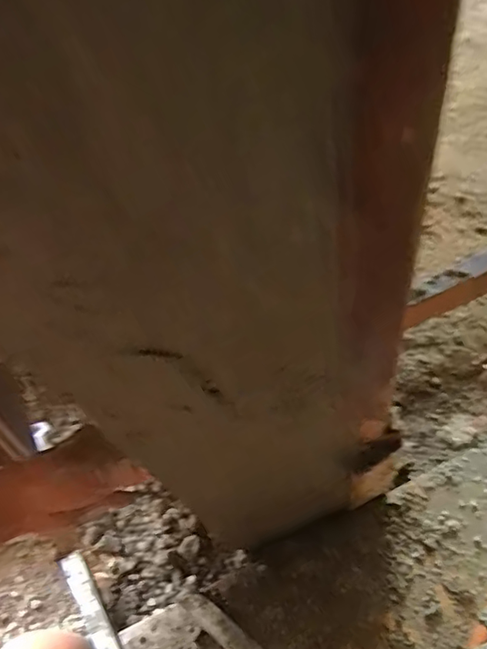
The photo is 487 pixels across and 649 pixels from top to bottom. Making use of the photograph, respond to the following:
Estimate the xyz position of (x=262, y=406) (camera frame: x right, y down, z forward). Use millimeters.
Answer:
(15, 61, 386)

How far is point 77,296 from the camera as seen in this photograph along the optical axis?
0.25 metres

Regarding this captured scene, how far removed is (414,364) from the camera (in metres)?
0.84

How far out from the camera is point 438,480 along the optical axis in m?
0.70

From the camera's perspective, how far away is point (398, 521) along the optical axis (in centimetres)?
67.8

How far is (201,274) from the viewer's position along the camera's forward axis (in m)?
0.27

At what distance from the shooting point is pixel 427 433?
31.71 inches

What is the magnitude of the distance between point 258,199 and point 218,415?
16.6cm

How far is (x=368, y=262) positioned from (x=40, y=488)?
0.997 feet

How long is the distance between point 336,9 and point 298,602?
2.033 feet

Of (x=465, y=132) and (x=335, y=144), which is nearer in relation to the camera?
(x=335, y=144)

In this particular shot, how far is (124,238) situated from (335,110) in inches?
3.58

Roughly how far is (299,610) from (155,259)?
548 mm

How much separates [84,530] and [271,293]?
1.992ft

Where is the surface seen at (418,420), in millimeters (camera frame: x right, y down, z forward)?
(270, 150, 815)

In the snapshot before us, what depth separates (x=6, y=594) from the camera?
747 millimetres

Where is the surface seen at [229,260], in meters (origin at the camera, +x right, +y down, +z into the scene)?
(-0.003, -0.023, 0.267)

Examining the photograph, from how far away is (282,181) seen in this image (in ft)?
0.80

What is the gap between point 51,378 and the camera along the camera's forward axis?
0.923ft
